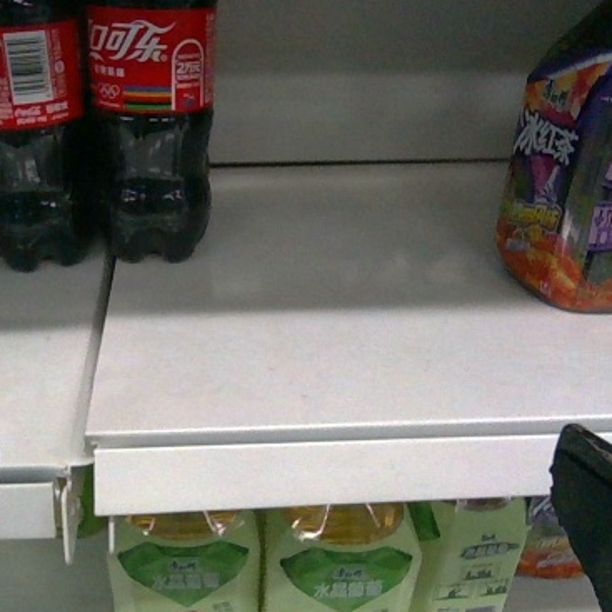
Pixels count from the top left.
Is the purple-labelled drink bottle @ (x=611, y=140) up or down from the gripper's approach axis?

down

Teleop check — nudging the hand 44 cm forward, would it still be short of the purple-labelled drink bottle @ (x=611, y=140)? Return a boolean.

false

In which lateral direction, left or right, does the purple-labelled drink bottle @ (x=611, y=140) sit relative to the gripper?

right

